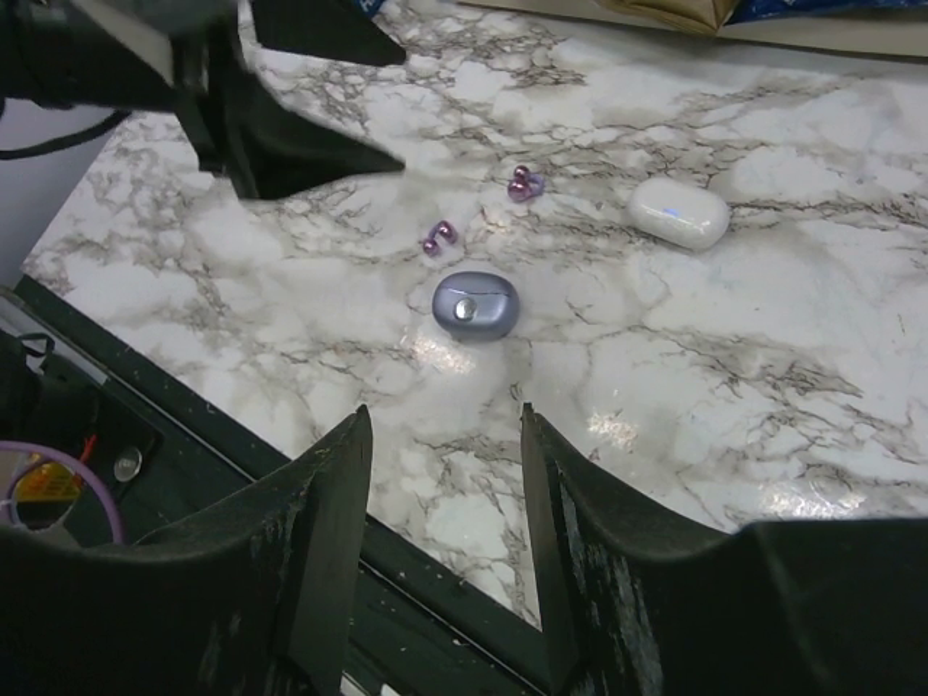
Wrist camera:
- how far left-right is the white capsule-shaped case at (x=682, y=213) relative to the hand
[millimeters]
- 147 millimeters to the right
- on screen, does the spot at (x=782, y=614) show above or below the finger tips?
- below
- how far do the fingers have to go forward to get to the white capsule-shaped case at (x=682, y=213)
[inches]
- 8.8 inches
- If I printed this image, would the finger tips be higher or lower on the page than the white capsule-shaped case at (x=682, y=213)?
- lower
